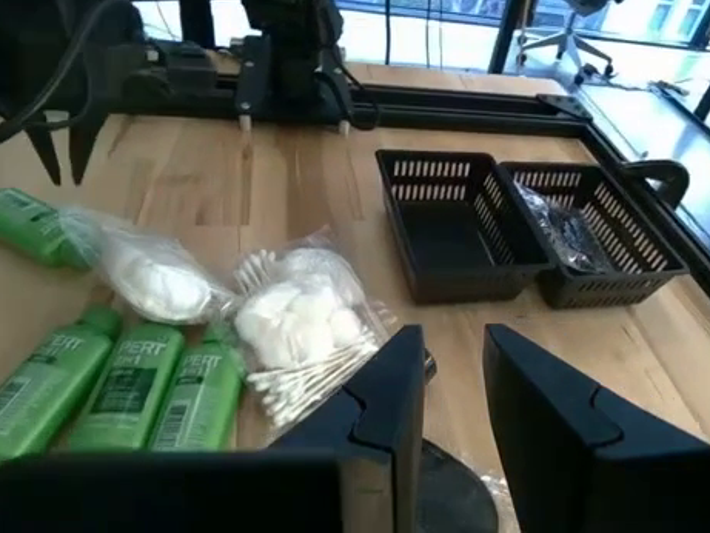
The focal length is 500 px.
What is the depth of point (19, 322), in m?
0.317
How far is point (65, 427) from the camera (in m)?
0.274
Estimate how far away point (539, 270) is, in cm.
37.1
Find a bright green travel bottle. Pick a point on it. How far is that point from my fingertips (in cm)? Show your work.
Where the fingertips would meet: at (462, 340), depth ≈ 10.9 cm
Bright green travel bottle: at (11, 430), depth ≈ 24.7 cm
Ahead = object depth − fingertip depth = 24.7 − 10.9 = 13.8 cm
Right of the fingertips ≈ -21.2 cm
Down from the fingertips ≈ 6.9 cm
Straight-line distance = √(ahead² + right² + down²) = √(13.8² + (-21.2)² + 6.9²) = 26.2 cm
